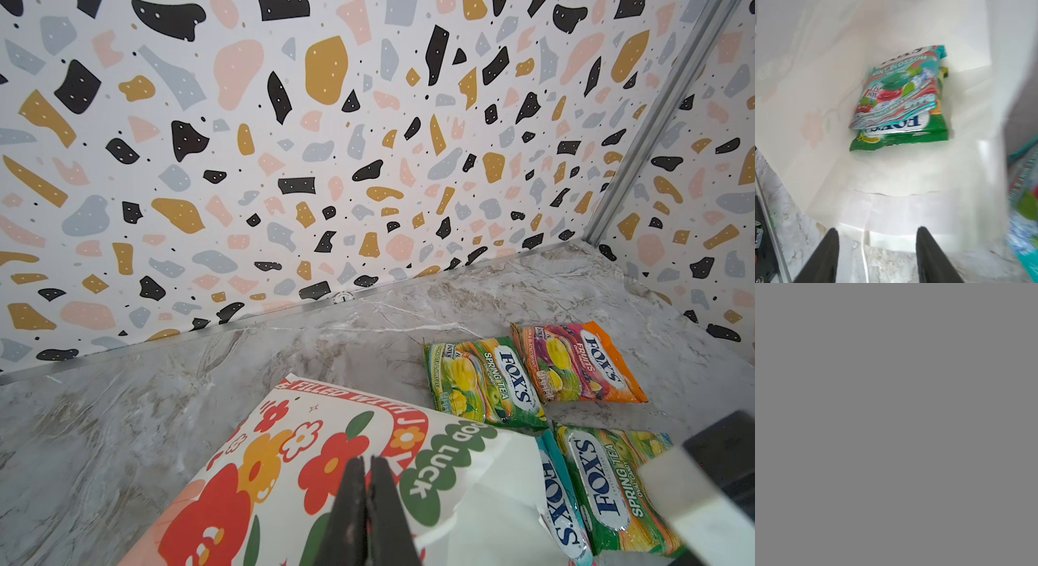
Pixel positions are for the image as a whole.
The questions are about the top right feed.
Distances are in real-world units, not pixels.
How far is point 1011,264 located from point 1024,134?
14.0cm

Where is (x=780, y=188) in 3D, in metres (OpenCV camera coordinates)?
(-0.277, 0.104, 0.401)

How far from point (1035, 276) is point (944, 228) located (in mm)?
103

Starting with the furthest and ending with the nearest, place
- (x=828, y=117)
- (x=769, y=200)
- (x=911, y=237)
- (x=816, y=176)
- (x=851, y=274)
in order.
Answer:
(x=769, y=200) > (x=851, y=274) > (x=828, y=117) > (x=816, y=176) > (x=911, y=237)

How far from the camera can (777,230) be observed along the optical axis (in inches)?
14.26

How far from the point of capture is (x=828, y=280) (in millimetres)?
76

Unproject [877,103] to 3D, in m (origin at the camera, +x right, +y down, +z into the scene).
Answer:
(-0.031, -0.056, 0.277)

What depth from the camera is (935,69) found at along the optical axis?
265mm

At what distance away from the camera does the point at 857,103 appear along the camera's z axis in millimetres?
294

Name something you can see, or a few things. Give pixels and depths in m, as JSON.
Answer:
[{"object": "teal-red snack", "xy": [899, 87], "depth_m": 0.274}]

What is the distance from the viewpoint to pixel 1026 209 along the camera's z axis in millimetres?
189

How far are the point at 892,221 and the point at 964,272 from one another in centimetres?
11.1

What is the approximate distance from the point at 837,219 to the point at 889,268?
0.115 m

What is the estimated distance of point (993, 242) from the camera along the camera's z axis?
8.67 inches

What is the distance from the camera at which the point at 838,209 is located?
0.656 ft

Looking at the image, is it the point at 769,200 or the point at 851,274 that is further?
the point at 769,200

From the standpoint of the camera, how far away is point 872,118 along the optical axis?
0.854 feet

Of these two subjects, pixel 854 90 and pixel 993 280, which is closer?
pixel 993 280
